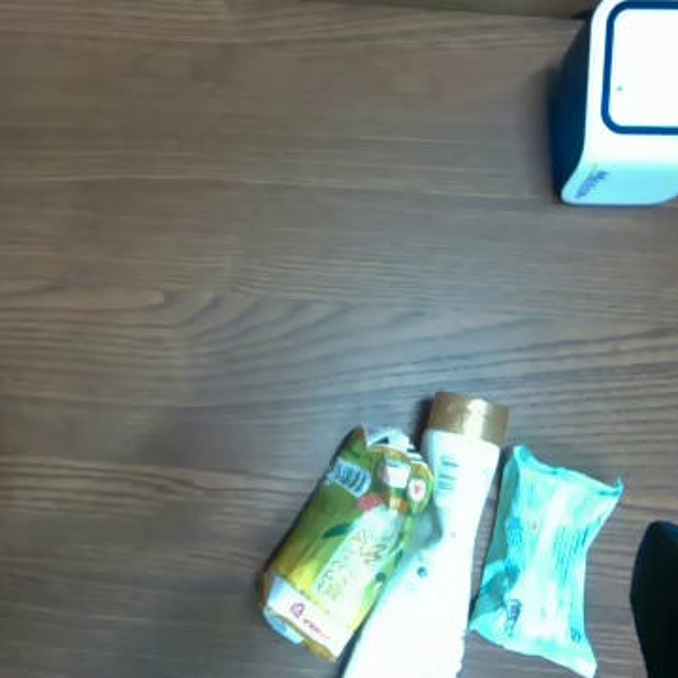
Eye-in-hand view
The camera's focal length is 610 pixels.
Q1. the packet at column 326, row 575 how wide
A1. 6.5 centimetres

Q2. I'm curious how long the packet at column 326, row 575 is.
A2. 13.4 centimetres

